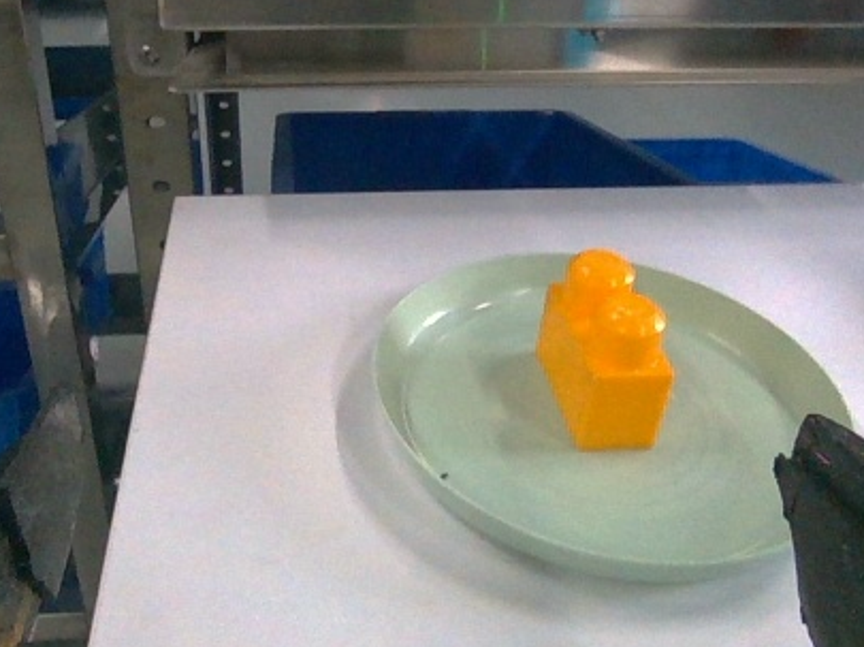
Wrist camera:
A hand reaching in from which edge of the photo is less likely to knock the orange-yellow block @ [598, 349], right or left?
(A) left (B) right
A
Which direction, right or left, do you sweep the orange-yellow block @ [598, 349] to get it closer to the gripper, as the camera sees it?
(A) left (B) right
A
